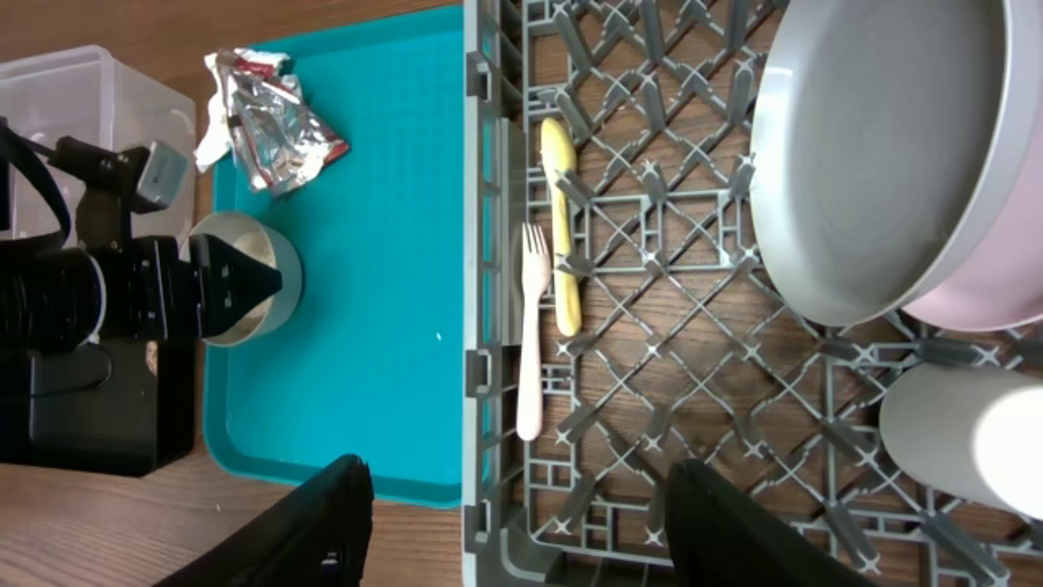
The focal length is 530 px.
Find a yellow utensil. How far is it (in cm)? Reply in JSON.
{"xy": [556, 141], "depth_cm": 37.8}
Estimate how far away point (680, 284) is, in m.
0.371
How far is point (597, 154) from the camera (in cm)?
40.0
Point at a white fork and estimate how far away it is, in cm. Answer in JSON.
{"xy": [538, 253], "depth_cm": 38.4}
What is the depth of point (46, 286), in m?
0.287
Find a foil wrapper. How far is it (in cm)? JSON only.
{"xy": [287, 144], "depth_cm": 46.9}
